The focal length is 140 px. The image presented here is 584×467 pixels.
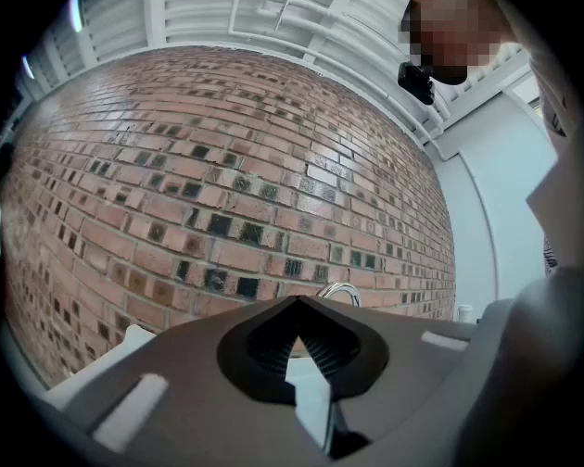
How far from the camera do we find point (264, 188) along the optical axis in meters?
0.362

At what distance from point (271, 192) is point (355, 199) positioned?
30.1 centimetres

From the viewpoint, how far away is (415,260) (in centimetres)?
53.7

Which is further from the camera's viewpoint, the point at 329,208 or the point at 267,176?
the point at 329,208

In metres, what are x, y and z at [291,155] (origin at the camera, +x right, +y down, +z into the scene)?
(-0.002, -0.252, 0.415)

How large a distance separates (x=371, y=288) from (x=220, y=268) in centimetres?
45.4

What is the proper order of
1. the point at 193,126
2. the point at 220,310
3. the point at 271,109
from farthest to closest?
the point at 271,109 → the point at 193,126 → the point at 220,310

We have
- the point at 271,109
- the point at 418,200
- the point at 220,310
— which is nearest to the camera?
the point at 220,310

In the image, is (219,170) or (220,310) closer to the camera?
(220,310)

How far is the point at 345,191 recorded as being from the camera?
0.457 metres

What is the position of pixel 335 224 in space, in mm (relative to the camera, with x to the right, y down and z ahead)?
(131, -27, 413)

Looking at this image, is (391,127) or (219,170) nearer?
(219,170)

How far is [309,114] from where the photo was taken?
0.499 metres

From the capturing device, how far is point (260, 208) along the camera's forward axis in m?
0.348

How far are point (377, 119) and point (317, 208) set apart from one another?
1.046 meters

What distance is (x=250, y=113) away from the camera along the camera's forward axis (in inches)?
15.87

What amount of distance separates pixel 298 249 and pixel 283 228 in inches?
2.64

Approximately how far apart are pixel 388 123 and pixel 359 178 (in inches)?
37.86

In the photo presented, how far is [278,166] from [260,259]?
27.3cm

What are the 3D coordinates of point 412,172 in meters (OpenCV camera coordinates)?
(0.844, -0.425, 0.745)

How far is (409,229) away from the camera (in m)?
0.562

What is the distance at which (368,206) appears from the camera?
1.584ft

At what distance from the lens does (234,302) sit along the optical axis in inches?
11.13
